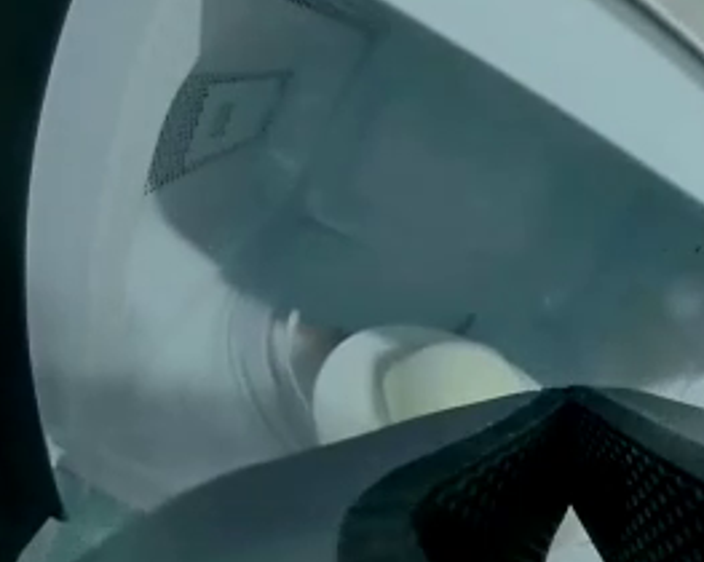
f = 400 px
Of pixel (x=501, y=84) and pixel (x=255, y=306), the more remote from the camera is pixel (x=255, y=306).
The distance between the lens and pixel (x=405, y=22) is 7.4 cm.
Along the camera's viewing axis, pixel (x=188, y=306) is 22.6 cm out.
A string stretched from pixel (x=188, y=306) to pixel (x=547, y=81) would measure 20.4 cm.
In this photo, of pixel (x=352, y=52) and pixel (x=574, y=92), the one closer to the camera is pixel (x=574, y=92).
